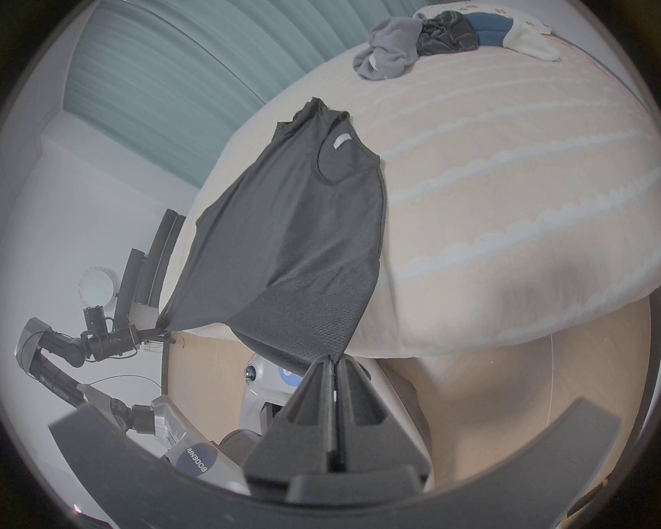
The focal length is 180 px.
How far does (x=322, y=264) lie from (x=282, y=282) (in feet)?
0.166

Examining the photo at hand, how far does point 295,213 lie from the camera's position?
0.692ft

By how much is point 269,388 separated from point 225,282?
0.898 ft

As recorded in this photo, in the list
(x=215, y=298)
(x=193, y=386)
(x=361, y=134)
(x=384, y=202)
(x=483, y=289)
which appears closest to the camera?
(x=483, y=289)

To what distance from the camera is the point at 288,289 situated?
0.176 m

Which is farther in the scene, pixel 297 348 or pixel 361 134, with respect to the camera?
pixel 361 134

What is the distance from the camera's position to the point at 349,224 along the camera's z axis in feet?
0.574

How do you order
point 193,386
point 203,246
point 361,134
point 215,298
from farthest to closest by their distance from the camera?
point 193,386 → point 203,246 → point 215,298 → point 361,134

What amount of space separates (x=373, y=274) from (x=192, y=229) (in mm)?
790

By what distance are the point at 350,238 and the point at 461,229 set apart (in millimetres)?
96

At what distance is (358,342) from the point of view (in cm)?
15.3

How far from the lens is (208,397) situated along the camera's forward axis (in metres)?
0.920

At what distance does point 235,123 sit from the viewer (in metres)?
1.327

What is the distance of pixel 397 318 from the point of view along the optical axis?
0.134m

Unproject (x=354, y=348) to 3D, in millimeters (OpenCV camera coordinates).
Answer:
(24, 80, 159)

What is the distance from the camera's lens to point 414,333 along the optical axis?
4.96 inches

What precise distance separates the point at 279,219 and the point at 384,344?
0.202 m

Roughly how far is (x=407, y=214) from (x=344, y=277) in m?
0.082

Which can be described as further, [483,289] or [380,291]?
[380,291]

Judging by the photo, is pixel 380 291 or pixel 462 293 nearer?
pixel 462 293

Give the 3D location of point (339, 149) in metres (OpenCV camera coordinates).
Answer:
(0.015, -0.167, 0.233)

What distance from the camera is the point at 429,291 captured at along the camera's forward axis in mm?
125

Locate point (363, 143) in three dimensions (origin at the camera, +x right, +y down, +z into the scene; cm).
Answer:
(4.8, -17.1, 22.2)
